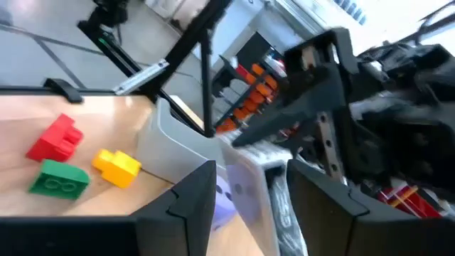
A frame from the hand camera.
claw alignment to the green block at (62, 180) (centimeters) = left 19; down 8
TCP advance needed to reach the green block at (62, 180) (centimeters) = 11
